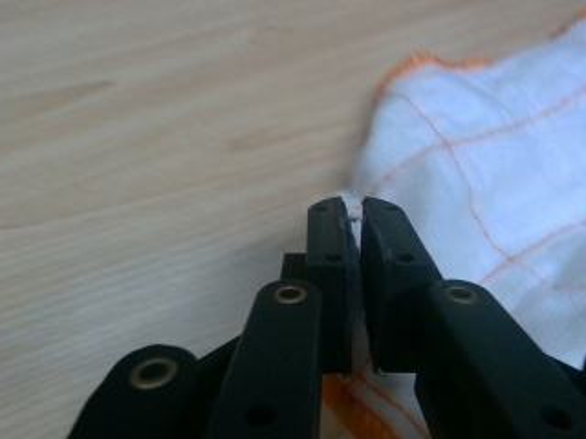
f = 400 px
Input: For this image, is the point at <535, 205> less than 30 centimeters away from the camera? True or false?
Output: True.
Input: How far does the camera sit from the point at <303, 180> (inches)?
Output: 5.8 inches.
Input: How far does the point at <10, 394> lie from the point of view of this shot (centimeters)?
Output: 11.3 centimeters.
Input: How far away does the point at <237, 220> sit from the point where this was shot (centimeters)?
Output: 13.9 centimeters.
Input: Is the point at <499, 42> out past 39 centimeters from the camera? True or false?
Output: False.
